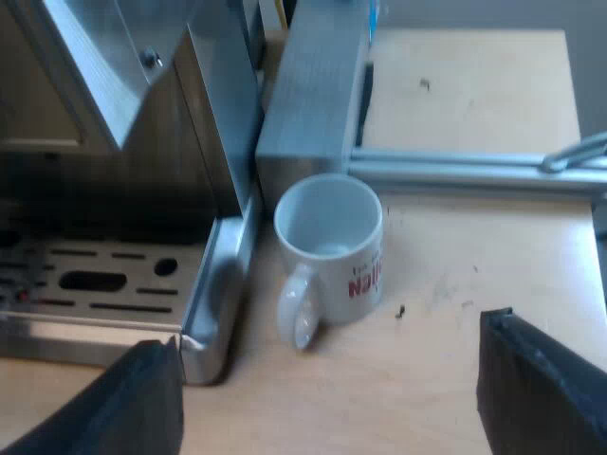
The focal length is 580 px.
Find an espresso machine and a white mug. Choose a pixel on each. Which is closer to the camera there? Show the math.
Espresso machine: pixel (131, 114), depth ≈ 30.3 cm
White mug: pixel (327, 217), depth ≈ 48.1 cm
Compare the depths: 30.3 < 48.1
Closer: espresso machine
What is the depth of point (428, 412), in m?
0.43
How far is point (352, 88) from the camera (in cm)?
55.0
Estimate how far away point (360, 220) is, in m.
0.46
